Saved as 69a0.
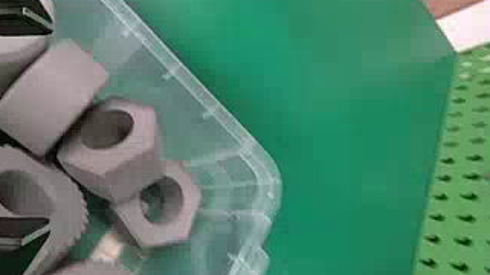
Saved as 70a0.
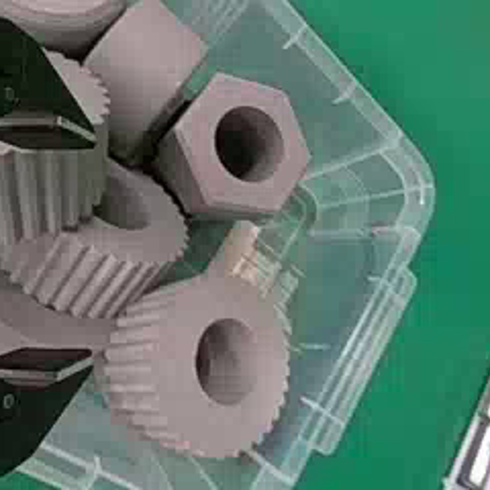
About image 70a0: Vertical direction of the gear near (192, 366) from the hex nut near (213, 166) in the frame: down
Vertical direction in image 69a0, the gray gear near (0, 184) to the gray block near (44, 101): up.
